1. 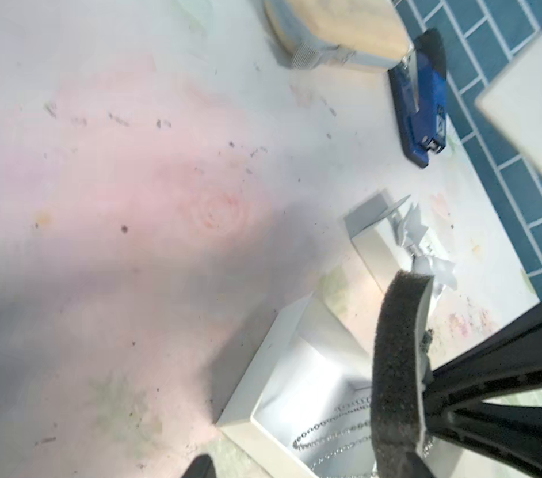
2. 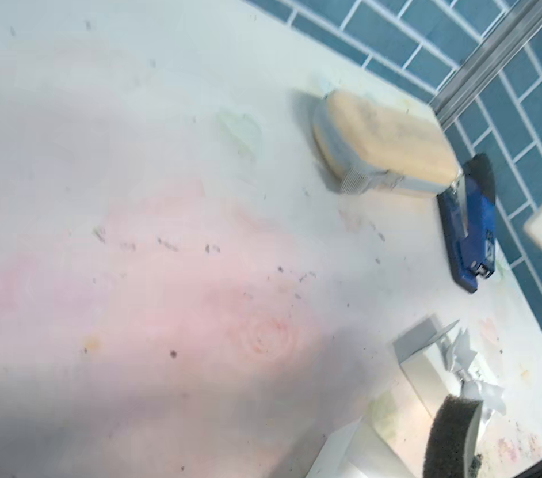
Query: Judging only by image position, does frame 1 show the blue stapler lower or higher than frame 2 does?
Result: higher
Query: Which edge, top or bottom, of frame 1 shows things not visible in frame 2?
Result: bottom
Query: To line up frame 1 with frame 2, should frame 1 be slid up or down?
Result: down
